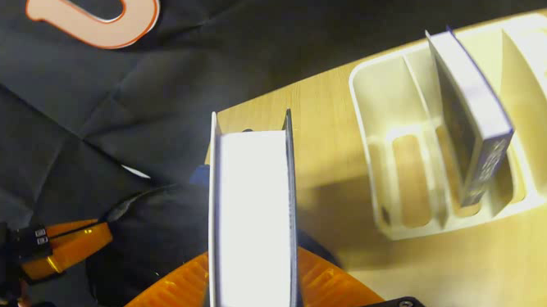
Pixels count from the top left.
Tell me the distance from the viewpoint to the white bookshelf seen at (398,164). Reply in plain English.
It's roughly 43.3 cm from the lens.
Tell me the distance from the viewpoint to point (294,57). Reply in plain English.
It's roughly 58.3 cm from the lens.
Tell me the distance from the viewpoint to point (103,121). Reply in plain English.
It's roughly 70.0 cm from the lens.
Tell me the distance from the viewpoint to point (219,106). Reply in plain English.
It's roughly 78.6 cm from the lens.
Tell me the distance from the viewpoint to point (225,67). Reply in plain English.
It's roughly 60.7 cm from the lens.
